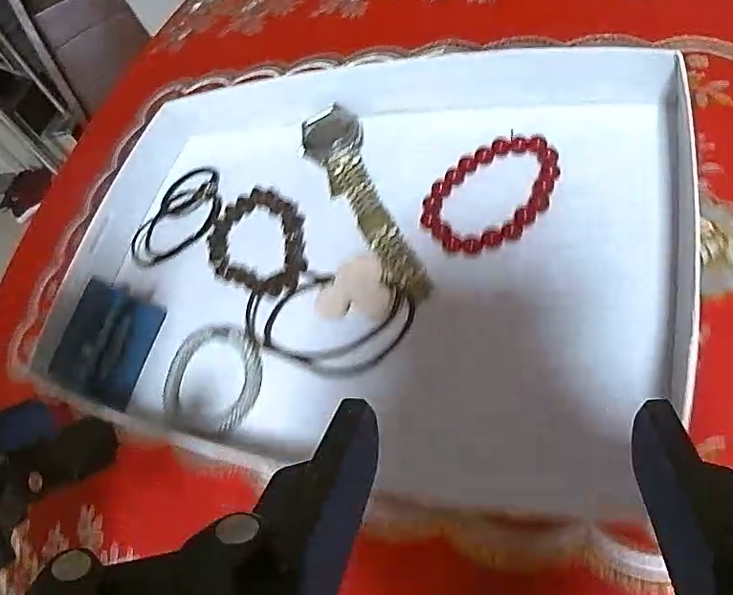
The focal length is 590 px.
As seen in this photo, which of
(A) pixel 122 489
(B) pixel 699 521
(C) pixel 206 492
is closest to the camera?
(B) pixel 699 521

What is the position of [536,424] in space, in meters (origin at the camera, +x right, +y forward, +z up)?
(0.062, 0.210, -0.048)

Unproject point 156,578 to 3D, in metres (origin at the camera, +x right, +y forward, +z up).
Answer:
(-0.034, 0.080, -0.042)

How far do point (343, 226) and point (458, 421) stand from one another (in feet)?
0.40

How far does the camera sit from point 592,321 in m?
0.22

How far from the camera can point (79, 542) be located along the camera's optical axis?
0.915ft

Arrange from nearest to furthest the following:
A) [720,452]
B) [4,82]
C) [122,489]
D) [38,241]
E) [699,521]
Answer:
[699,521] → [720,452] → [122,489] → [38,241] → [4,82]

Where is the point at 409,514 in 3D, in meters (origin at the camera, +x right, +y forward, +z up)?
(0.014, 0.217, -0.083)

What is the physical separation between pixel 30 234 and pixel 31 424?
12.48 inches

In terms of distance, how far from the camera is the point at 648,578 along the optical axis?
0.17 meters

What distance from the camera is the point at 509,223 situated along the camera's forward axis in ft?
0.84

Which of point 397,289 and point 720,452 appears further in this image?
point 397,289

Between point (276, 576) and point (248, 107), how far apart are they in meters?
0.34

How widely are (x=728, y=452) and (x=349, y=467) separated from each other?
0.488ft

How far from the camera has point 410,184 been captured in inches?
11.57

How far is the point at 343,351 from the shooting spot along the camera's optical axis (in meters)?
0.26

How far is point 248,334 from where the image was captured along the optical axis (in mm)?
286

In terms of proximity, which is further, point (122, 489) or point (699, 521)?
point (122, 489)

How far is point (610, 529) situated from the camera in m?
0.18

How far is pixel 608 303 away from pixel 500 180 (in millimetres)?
85

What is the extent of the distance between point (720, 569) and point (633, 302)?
16.5 centimetres

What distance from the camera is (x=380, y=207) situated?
0.29 metres

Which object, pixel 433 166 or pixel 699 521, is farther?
pixel 433 166
